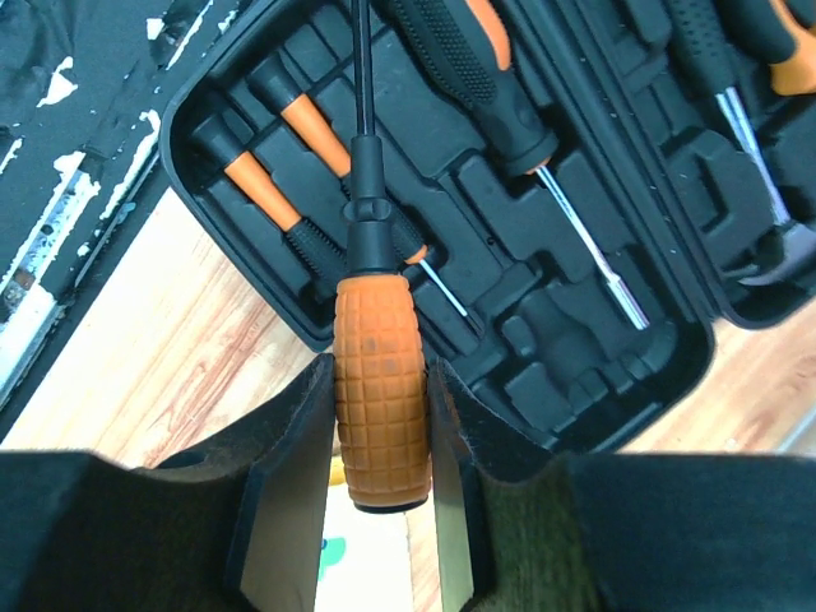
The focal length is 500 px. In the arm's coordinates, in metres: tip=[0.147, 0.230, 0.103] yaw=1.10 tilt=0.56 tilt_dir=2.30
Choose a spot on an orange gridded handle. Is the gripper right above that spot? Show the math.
Orange gridded handle: at (378, 343)
Where the gripper would land: (383, 367)
Gap right in the picture: about -0.003 m
Gap up in the picture: about 0.014 m
Picture right, in the arm's axes = (cos(yaw), sin(yaw)) = (cos(1.10), sin(1.10)) = (0.454, 0.891)
Picture up, in the arm's axes = (-sin(yaw), cos(yaw)) = (-0.891, 0.454)
Move = gap right * picture right + gap up * picture up = -0.003 * (0.454, 0.891) + 0.014 * (-0.891, 0.454) = (-0.014, 0.004) m
New position = tip + move = (0.147, 0.230) + (-0.014, 0.004) = (0.133, 0.234) m
Distance to move = sqrt((-0.014)^2 + 0.004^2) = 0.015 m
Lined up (within 0.02 m)? 0.015 < 0.02, so yes
